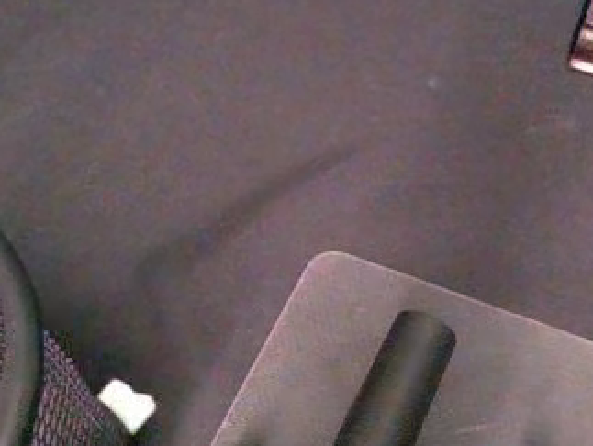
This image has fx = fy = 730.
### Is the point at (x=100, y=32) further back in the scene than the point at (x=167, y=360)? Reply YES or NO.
YES.

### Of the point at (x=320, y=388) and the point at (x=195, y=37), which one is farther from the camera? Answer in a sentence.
Measured from the camera, the farther of the point at (x=195, y=37) and the point at (x=320, y=388) is the point at (x=195, y=37).

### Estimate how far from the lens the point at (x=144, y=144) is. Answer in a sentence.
Measured from the camera, the point at (x=144, y=144) is 27 centimeters away.

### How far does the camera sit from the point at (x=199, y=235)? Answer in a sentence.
The distance between the camera and the point at (x=199, y=235) comes out to 24 centimeters.

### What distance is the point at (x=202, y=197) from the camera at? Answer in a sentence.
The distance between the lens and the point at (x=202, y=197) is 25 centimeters.

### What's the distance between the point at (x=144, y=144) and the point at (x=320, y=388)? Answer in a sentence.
In the real scene, the point at (x=144, y=144) and the point at (x=320, y=388) are separated by 11 centimeters, point to point.

